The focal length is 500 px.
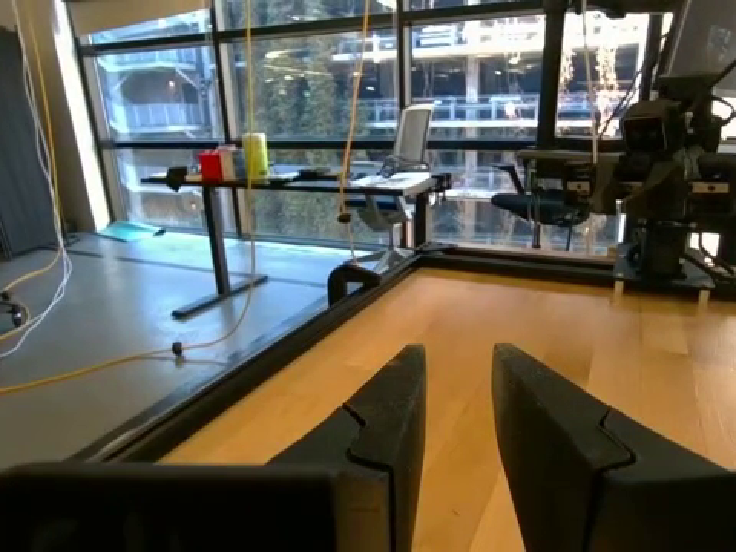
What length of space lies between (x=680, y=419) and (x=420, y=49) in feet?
9.706

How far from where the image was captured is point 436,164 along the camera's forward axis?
310.8cm

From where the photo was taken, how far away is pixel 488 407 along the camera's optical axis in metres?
0.426

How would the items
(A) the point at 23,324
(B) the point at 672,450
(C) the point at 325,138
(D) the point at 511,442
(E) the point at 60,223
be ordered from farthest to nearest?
1. (E) the point at 60,223
2. (C) the point at 325,138
3. (A) the point at 23,324
4. (D) the point at 511,442
5. (B) the point at 672,450

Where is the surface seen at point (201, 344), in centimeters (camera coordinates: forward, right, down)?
(244.6, -79.7, 32.9)

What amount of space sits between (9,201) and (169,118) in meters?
1.251

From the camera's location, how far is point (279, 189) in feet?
7.385

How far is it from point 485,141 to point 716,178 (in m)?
2.590

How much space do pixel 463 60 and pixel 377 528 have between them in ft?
10.339

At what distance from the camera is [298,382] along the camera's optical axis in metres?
0.482

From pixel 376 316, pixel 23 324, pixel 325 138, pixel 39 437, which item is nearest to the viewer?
pixel 376 316

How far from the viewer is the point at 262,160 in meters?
2.315

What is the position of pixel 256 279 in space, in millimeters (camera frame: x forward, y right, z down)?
(3359, -732, 26)

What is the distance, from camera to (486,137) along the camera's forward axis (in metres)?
2.932

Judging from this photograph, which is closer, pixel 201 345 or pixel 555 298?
pixel 555 298

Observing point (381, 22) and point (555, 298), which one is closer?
point (555, 298)

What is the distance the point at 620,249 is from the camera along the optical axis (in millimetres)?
750

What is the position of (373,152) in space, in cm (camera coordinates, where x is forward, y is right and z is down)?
(325.7, 4.0, -80.5)

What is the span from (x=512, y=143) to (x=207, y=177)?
5.599ft

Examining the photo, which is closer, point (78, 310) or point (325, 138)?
point (78, 310)

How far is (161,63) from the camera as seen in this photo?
3.768 metres

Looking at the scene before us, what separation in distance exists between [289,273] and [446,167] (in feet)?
4.212

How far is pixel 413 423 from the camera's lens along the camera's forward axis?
0.073 meters
